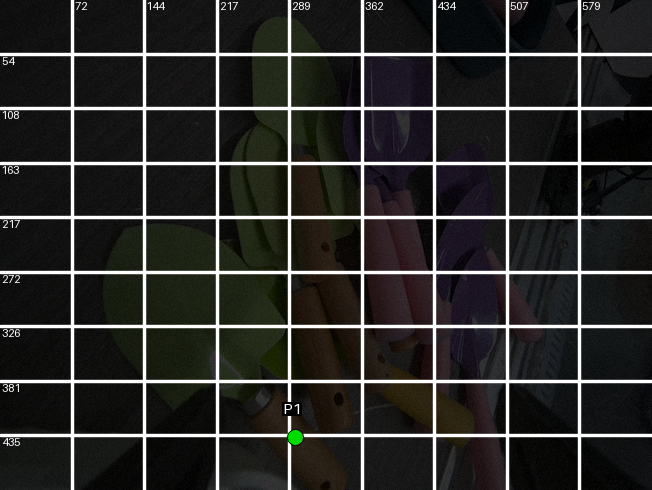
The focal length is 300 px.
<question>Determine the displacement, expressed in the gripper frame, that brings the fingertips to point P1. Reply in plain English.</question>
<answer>Relative to the jaws and in their own frame, point P1 is 0.033 m to the left, 0.081 m down and 0.039 m forward.</answer>
